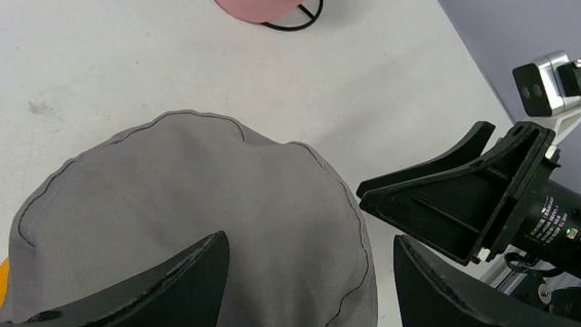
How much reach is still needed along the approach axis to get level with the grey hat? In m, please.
0.027
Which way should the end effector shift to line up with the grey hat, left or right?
left
